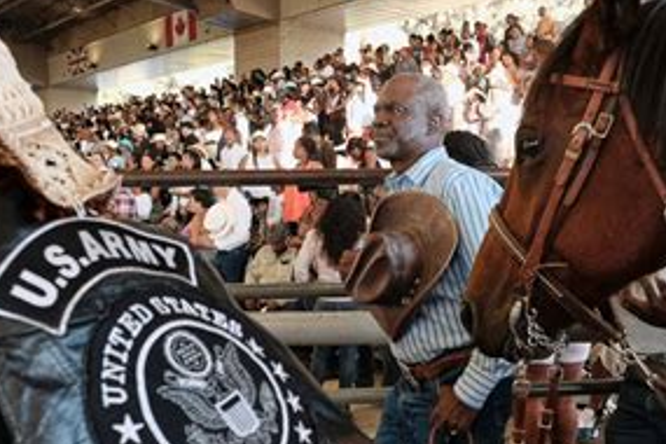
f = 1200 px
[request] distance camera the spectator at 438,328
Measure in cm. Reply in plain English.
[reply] Measured from the camera, the spectator at 438,328 is 295.8 cm away.
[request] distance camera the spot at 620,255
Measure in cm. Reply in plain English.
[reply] Measured from the camera, the spot at 620,255 is 232.3 cm away.
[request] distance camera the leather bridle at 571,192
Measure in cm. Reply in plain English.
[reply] Measured from the camera, the leather bridle at 571,192 is 231.1 cm away.
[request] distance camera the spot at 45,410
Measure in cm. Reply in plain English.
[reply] Measured from the camera, the spot at 45,410 is 155.7 cm away.
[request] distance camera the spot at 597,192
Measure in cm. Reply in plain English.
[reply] Measured from the camera, the spot at 597,192 is 229.5 cm away.
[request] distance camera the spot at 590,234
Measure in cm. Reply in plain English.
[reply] Measured from the camera, the spot at 590,234 is 232.9 cm away.
